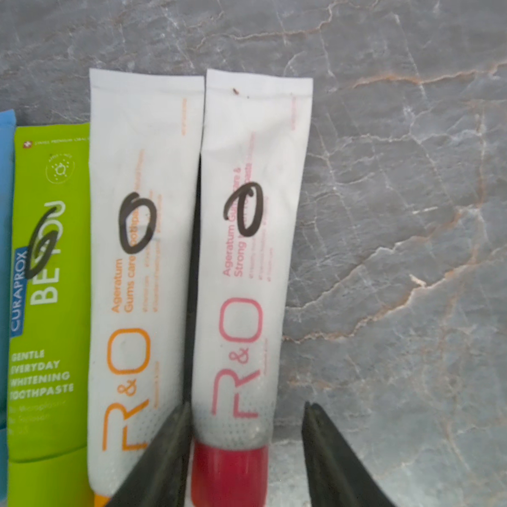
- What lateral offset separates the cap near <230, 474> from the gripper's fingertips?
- Roughly 0.005 m to the left for the cap near <230, 474>.
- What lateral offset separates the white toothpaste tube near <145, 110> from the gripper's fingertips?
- Roughly 0.043 m to the left for the white toothpaste tube near <145, 110>.
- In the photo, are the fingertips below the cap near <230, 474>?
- No.
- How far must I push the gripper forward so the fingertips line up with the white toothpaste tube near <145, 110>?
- About 0.073 m along the axis.
